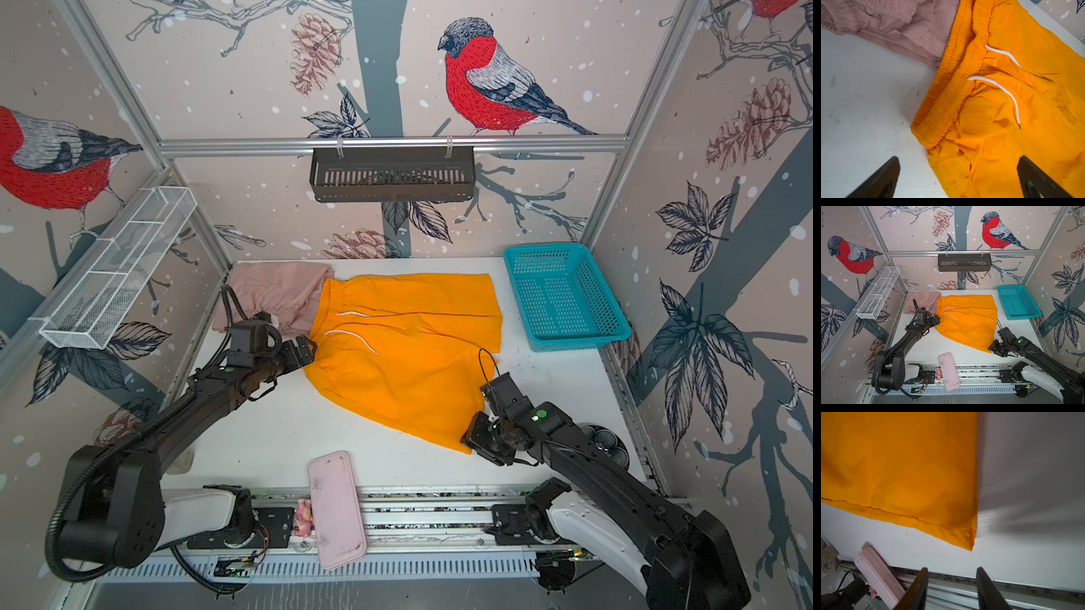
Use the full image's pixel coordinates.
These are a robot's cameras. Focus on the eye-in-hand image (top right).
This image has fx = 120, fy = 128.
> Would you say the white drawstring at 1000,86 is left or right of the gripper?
right
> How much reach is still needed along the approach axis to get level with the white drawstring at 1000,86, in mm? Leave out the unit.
126
